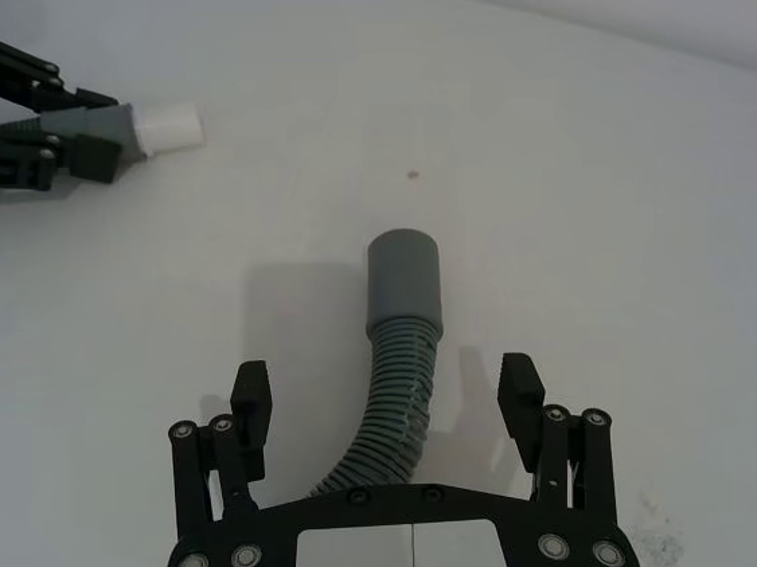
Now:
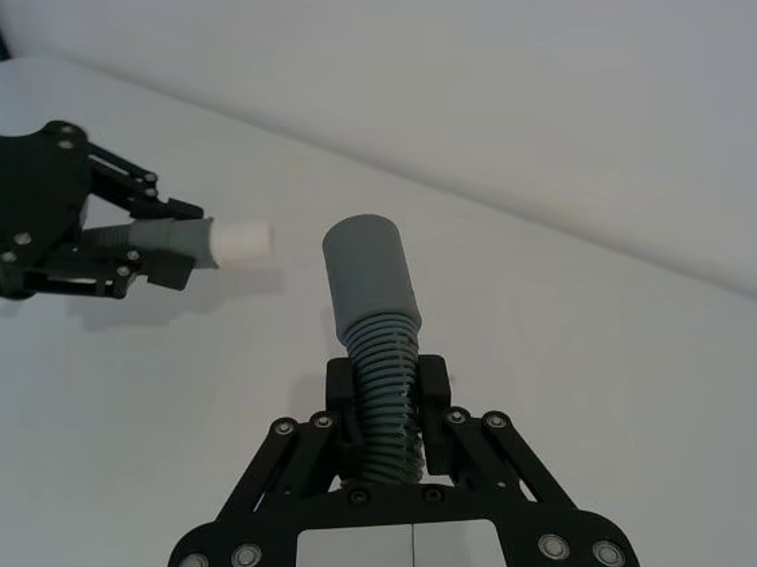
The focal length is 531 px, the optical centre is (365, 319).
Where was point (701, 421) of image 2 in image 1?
[702, 211]
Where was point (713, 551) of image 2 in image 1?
[712, 336]
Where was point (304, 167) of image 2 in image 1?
out of view
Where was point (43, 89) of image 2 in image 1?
out of view
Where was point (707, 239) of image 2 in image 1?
[714, 22]
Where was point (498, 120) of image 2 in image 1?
out of view
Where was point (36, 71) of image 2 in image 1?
out of view
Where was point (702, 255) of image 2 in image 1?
[706, 43]
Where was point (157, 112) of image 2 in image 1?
out of view
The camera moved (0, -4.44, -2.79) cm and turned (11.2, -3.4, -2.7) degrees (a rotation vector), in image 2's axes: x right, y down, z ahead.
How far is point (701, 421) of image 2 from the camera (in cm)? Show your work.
Same point in image 1: (702, 211)
Lens distortion: small
With the camera's turn undone = (702, 211) rotated by (-11.2, 3.4, 2.7) degrees = (744, 331)
Disparity in y = 331 - 421 = -90 px
Pixels from centre = 331 - 319 = 12 px
Depth = (focal length * move down - pixels from centre * move ahead) / disparity = (531 * (-4.44) - 12 * (-2.79)) / (-90) = (-2357.64 - (-33.48)) / (-90) = -2324.16 / (-90) = 25.8 cm
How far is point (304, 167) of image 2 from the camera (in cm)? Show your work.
Same point in image 1: out of view, so can't triangulate
Estimated depth ~ 37.3 cm
